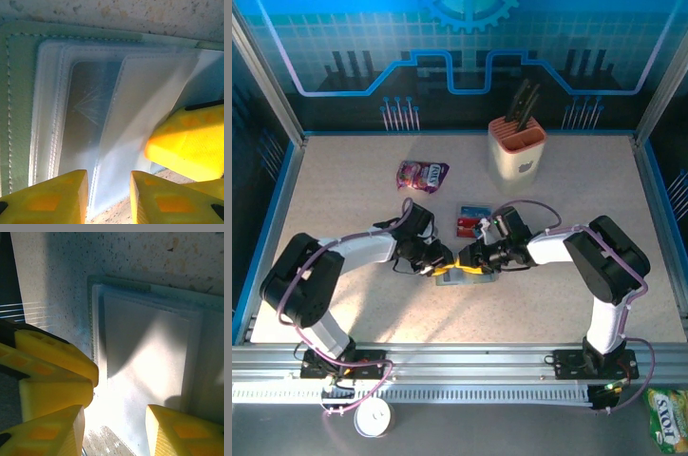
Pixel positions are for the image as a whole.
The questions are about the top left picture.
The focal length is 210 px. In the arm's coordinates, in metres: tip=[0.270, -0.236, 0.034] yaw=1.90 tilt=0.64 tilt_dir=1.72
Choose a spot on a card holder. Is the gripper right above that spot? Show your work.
Card holder: pixel (22, 110)
Going straight down, the gripper lands at: (89, 159)
Gap right in the picture ≈ -0.023 m
Gap up in the picture ≈ 0.037 m
Picture right, in the arm's axes = (cos(yaw), sin(yaw)) = (cos(1.90), sin(1.90)) = (-0.323, 0.946)
Picture up, in the arm's axes = (-sin(yaw), cos(yaw)) = (-0.946, -0.323)
Move = gap right × picture right + gap up × picture up = -0.023 × (-0.323, 0.946) + 0.037 × (-0.946, -0.323) = (-0.028, -0.034) m
Goal = tip + move = (0.270, -0.236) + (-0.028, -0.034) = (0.242, -0.270) m
Distance to move = √((-0.028)² + (-0.034)²) = 0.044 m
Lined up (within 0.02 m)? 0.044 ≥ 0.02, so no
